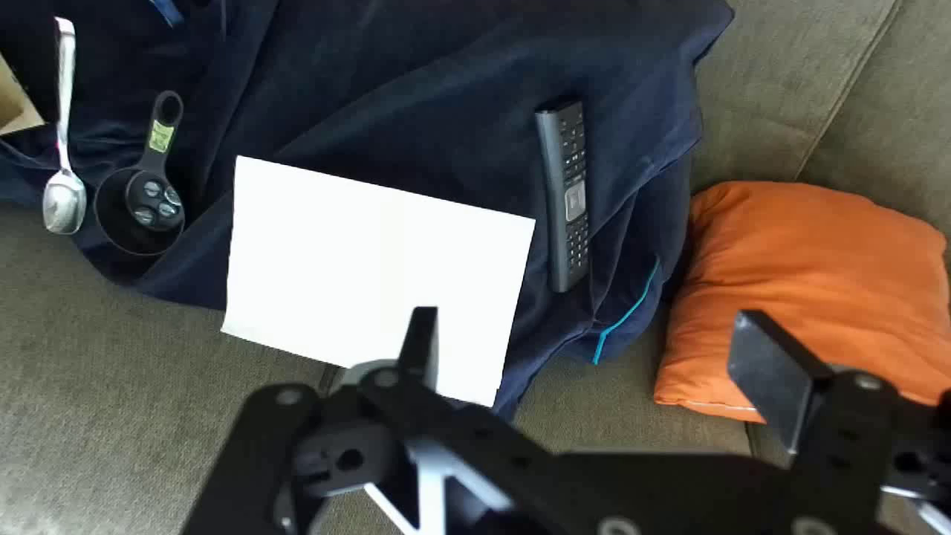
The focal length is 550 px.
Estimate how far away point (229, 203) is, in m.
0.53
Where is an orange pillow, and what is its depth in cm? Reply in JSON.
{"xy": [810, 289], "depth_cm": 64.3}
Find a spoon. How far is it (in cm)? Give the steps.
Position in the image: (65, 134)
Opposite edges: (62, 235), (75, 35)
Apparent span = sqrt((75 - 62)^2 + (235 - 35)^2) = 200 px
Real span ≈ 19.9 cm
Depth = focal length * real span / apparent span = 550 * 19.9 / 200 = 54.7 cm
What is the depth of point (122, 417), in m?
0.55
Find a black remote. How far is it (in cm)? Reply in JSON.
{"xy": [565, 196], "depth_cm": 51.0}
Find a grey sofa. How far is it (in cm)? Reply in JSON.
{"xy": [134, 386], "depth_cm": 56.2}
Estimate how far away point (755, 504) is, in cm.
8.3
